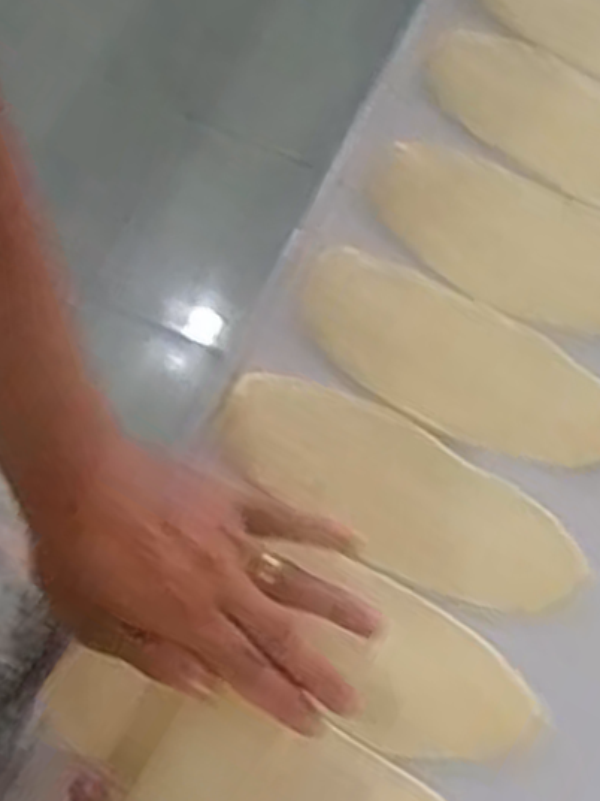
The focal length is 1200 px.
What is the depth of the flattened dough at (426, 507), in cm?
62.1
